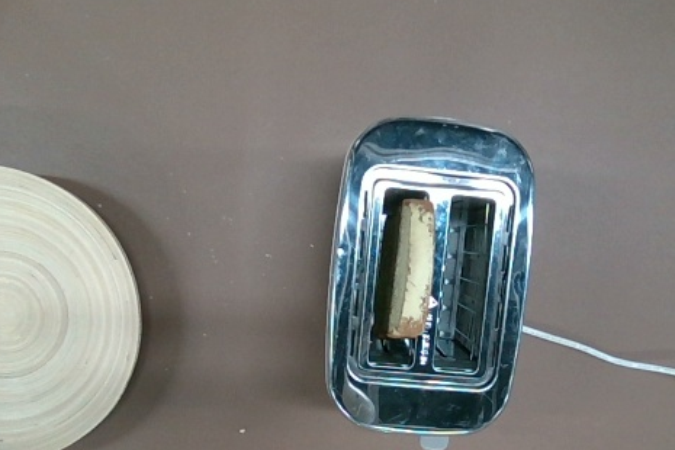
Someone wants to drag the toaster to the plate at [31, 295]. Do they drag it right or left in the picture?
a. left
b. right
a.
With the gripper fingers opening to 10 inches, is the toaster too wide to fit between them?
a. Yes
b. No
b.
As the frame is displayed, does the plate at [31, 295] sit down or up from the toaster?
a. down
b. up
a.
